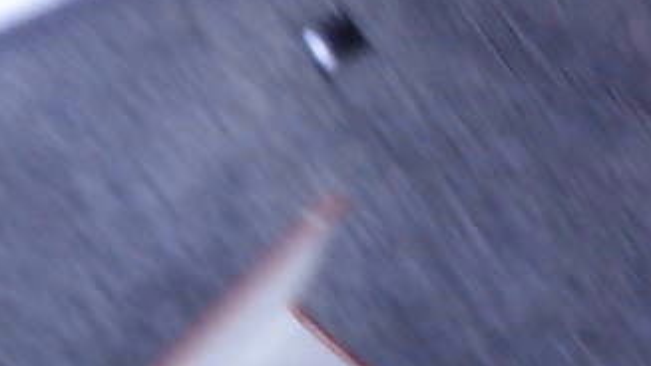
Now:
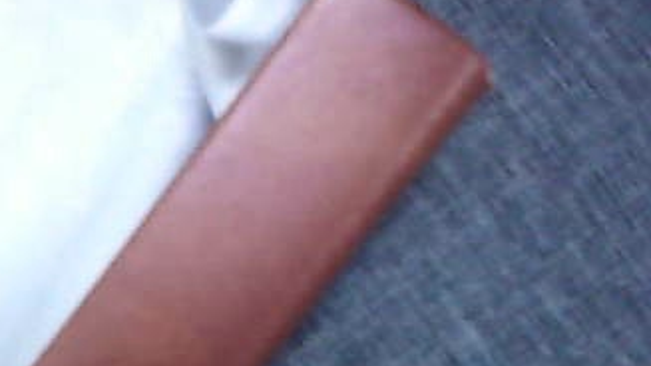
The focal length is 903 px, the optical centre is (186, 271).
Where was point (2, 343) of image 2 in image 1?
out of view
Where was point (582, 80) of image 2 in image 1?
out of view
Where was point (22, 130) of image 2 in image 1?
out of view
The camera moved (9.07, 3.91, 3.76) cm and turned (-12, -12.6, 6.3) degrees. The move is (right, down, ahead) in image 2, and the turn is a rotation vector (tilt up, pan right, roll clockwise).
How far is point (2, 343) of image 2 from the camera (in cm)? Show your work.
Match in image 1: out of view, so can't triangulate
Depth by eye ≈ 11.5 cm
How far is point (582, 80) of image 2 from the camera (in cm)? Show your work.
Match in image 1: out of view, so can't triangulate
Depth by eye ≈ 12.4 cm
